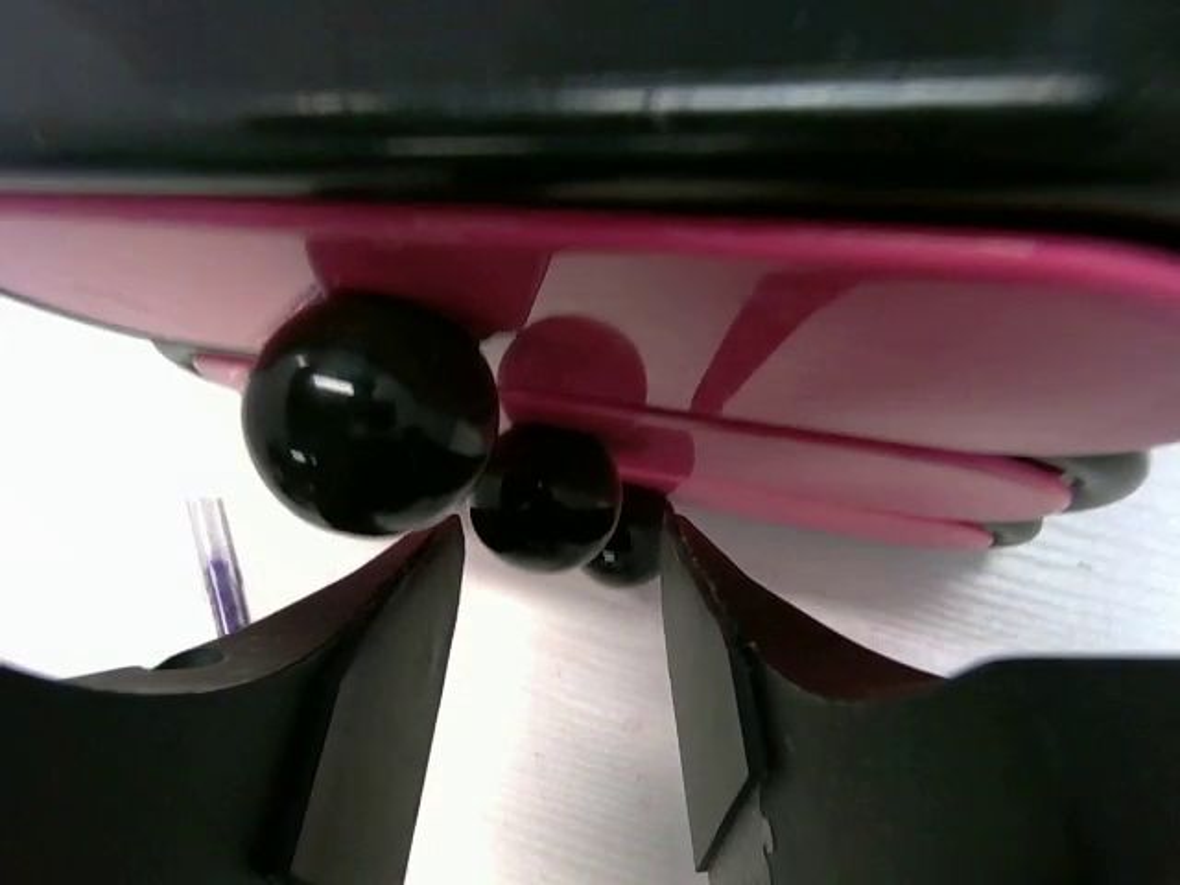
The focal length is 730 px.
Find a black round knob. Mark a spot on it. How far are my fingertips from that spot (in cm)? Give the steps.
Where the fingertips would meet: at (559, 533), depth ~ 14.9 cm
Black round knob: at (371, 410), depth ~ 7.8 cm
Forward = object depth - fingertip depth = 7.8 - 14.9 = -7.1 cm
Right of the fingertips ~ -1.7 cm
Down from the fingertips ~ -2.1 cm
Distance = sqrt(forward**2 + right**2 + down**2) = sqrt((-7.1)**2 + (-1.7)**2 + (-2.1)**2) = 7.6 cm
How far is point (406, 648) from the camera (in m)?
0.10
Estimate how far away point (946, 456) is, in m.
0.10
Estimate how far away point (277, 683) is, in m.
0.07
